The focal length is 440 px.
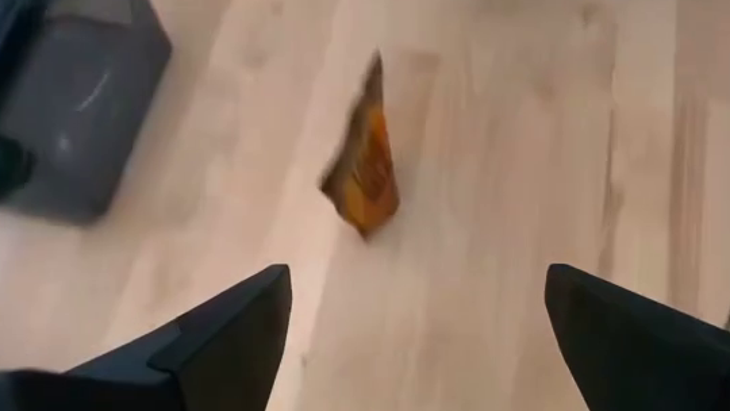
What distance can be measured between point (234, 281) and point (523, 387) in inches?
8.21

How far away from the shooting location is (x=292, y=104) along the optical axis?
1.149 ft

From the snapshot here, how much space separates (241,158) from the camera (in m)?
0.338

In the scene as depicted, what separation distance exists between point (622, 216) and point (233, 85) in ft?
1.033

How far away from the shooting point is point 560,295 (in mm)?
97

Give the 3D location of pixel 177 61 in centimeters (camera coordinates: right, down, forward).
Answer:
(-15.5, -11.9, 36.7)

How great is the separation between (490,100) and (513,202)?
0.085 m

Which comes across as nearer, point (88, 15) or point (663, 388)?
point (663, 388)

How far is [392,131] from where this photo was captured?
13.37 inches

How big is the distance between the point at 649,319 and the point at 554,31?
348 mm

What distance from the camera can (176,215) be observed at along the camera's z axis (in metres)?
0.327

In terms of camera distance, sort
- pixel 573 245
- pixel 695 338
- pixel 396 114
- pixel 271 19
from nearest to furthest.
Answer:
pixel 695 338
pixel 573 245
pixel 396 114
pixel 271 19

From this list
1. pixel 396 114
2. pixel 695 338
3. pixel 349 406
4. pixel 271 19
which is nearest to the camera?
pixel 695 338

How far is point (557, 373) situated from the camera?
28.2 cm

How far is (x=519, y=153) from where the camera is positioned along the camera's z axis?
0.330 m

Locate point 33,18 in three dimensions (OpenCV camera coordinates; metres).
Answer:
(-0.280, -0.158, 0.376)

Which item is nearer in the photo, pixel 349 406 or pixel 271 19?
pixel 349 406

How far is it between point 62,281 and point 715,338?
37.0 centimetres

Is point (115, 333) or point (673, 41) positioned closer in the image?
point (115, 333)

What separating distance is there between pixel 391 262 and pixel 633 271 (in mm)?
170

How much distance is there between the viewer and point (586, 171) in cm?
32.3

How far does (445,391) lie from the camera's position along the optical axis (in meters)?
0.282

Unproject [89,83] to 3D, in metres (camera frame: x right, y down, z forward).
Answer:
(-0.226, -0.101, 0.364)
